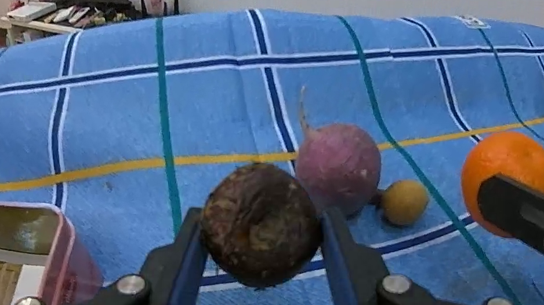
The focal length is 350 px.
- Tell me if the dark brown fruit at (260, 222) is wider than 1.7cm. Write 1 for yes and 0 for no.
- 1
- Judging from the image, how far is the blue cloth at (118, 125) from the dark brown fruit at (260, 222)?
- about 15.6cm
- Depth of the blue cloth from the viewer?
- about 22.2cm
